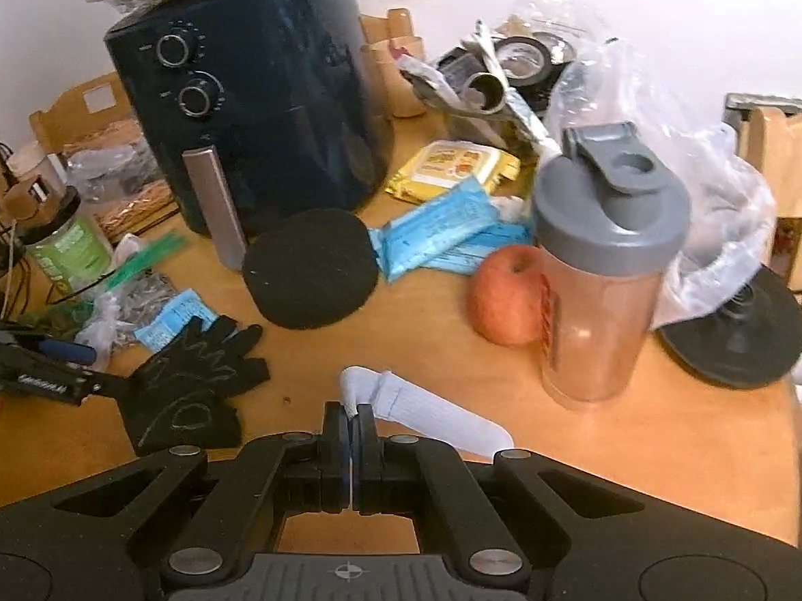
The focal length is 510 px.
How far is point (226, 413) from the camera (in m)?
0.391
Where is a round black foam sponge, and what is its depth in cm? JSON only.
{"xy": [310, 272], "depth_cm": 45.5}
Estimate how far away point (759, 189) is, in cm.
30.3
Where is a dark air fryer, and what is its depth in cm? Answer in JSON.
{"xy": [253, 69], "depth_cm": 42.6}
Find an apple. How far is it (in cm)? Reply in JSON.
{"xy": [504, 290], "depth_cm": 36.7}
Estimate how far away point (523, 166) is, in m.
0.521
